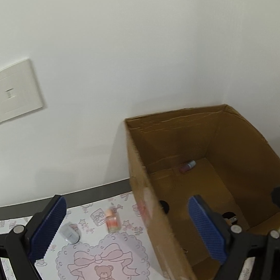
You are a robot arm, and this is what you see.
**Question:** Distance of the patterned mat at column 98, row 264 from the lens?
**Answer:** 0.268 m

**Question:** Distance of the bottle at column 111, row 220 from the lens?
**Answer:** 0.334 m

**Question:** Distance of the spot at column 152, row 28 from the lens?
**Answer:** 0.186 m

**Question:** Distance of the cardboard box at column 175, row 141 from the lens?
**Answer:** 0.365 m

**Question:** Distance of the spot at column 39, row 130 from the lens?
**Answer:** 0.235 m

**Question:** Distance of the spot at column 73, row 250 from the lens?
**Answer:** 0.284 m

